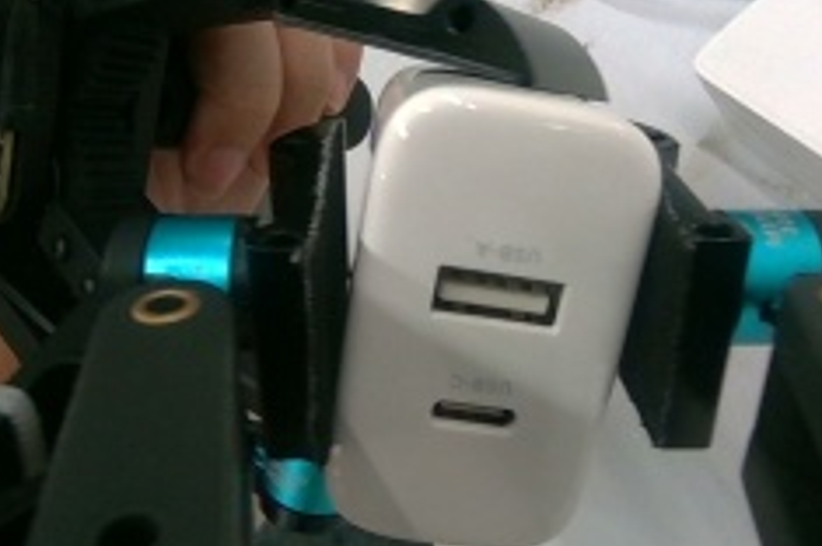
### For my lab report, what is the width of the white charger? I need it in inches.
Something like 1.3 inches.

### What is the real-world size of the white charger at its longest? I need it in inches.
Probably 2.3 inches.

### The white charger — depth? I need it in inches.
Maybe 3.4 inches.

